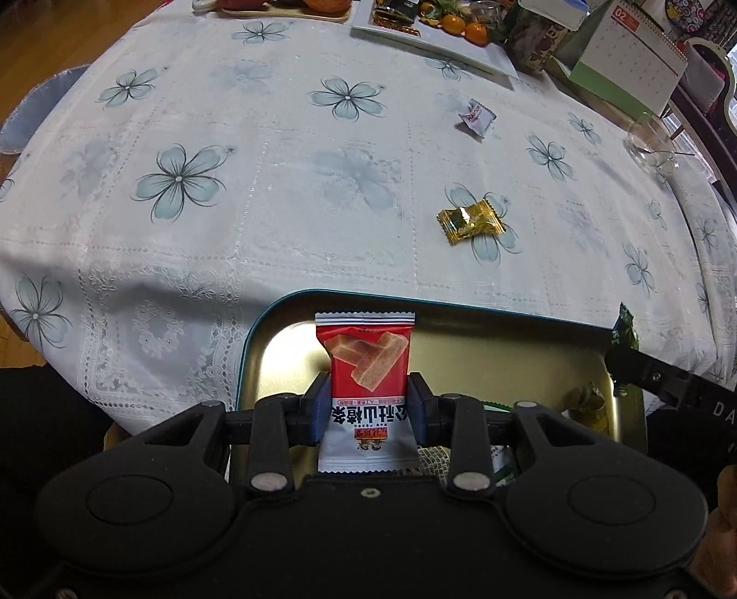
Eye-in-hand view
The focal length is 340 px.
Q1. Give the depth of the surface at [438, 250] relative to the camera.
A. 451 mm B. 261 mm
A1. B

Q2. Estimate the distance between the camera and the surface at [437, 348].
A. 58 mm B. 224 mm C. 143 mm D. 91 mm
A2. B

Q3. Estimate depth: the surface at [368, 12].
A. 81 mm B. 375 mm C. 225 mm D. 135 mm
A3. B

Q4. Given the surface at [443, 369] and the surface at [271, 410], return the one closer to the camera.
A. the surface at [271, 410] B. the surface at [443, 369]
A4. A

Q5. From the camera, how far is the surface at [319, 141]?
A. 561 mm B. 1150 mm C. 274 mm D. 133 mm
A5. C

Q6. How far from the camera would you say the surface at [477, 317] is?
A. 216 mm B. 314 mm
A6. A

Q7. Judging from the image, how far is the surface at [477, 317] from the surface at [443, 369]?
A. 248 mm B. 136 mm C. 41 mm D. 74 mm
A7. C

